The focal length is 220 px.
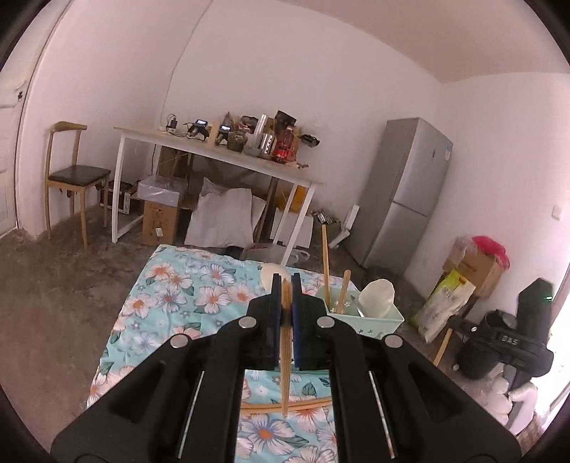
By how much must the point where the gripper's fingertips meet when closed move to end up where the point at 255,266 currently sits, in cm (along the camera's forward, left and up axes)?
(38.7, 7.4, -6.0)

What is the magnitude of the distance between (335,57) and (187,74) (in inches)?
65.74

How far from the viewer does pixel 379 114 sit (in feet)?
7.07

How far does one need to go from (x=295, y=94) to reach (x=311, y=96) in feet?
0.56

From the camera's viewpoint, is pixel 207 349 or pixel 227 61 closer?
pixel 207 349

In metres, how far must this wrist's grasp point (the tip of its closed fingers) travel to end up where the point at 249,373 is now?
0.22

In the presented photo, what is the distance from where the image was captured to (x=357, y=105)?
2.11 metres

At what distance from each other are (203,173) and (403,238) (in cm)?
211.6

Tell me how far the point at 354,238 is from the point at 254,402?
2.26 m

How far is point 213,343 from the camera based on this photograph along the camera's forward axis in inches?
2.60

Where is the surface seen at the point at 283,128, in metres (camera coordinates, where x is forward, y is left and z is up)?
(1.802, 0.032, 0.873)

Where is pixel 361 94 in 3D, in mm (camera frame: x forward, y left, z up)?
(2065, -848, 1512)

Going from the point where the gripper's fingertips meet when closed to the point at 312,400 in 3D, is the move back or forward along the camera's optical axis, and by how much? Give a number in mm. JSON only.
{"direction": "forward", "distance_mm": 109}

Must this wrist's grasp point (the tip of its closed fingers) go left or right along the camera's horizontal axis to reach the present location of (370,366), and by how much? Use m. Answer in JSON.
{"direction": "right", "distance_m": 0.030}

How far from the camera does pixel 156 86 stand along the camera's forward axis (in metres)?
1.62

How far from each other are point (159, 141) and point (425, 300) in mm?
2575

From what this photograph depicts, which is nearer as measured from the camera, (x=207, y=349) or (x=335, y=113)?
(x=207, y=349)

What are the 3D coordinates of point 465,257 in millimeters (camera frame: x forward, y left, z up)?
(1243, -1363, -235)

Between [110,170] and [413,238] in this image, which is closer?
[110,170]

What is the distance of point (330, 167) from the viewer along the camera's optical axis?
2.30 meters

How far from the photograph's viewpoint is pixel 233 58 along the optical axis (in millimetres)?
1809

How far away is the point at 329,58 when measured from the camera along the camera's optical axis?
189.6 cm

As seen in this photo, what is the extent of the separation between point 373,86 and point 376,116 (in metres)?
0.38

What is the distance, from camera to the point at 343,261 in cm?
214.1

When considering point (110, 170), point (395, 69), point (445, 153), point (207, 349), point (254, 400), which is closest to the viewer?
point (207, 349)

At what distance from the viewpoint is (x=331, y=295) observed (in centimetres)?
31.2

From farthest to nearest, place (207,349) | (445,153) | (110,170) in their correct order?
1. (445,153)
2. (110,170)
3. (207,349)
